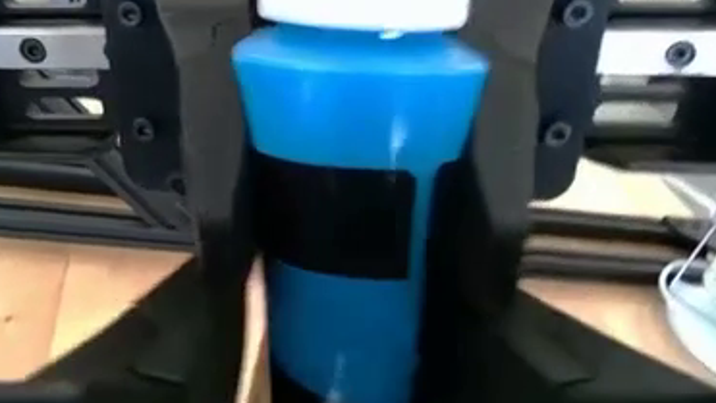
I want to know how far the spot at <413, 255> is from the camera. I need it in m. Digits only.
0.081
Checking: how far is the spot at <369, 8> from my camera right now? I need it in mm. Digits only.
74
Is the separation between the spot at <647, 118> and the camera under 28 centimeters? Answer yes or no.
yes
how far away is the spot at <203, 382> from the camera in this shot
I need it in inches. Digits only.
2.7
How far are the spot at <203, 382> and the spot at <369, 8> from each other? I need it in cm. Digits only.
4.7
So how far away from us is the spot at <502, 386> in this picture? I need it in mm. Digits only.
72
